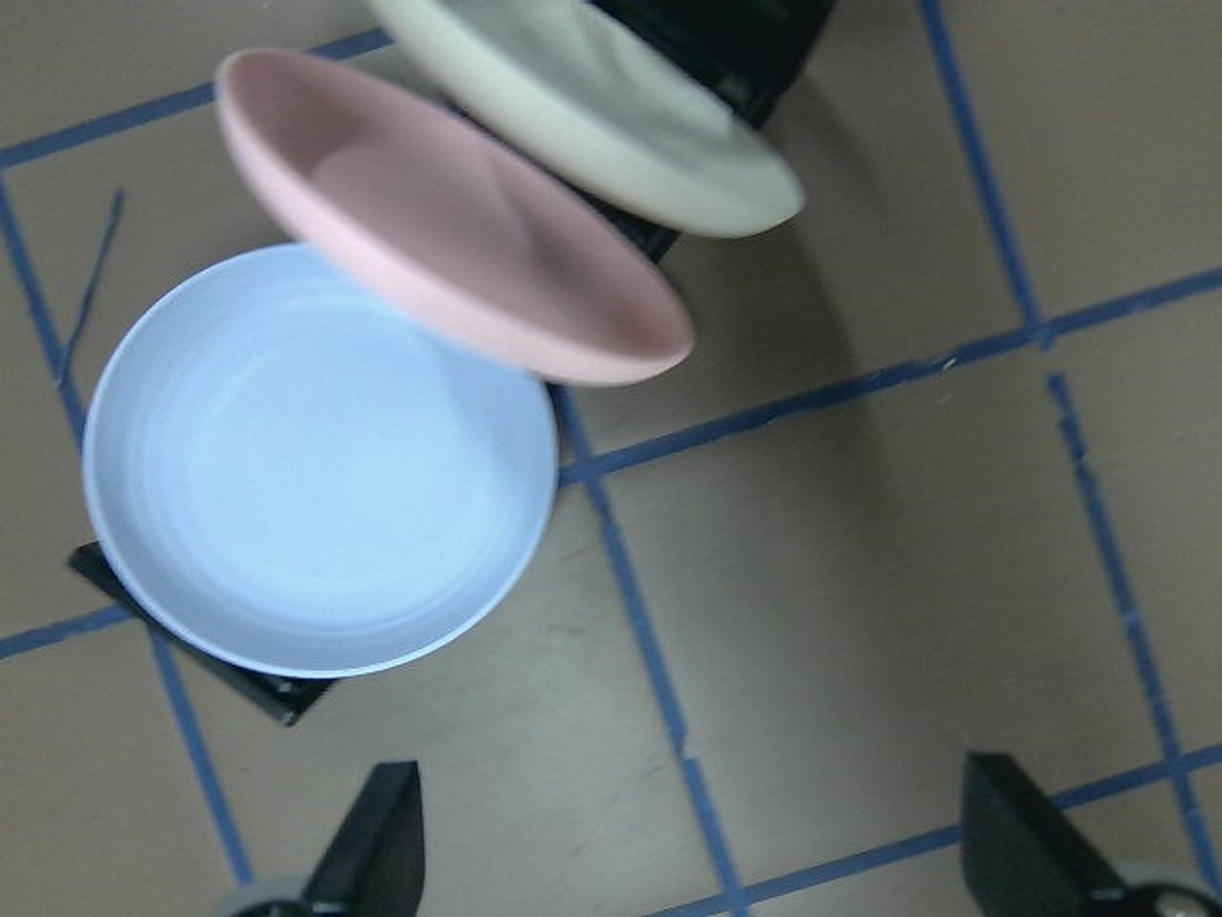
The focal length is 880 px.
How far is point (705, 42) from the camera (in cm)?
39.5
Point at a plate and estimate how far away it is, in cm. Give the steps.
Location: (319, 482)
Edge pixels: (110, 364), (505, 592)
Apparent size = √((505 − 110)² + (592 − 364)²) = 456 px
Real size ≈ 20.8 cm
Depth = focal length × real size / apparent size = 880 × 20.8 / 456 = 40.1 cm
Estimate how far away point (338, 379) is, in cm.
43.0
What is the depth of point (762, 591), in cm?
44.5
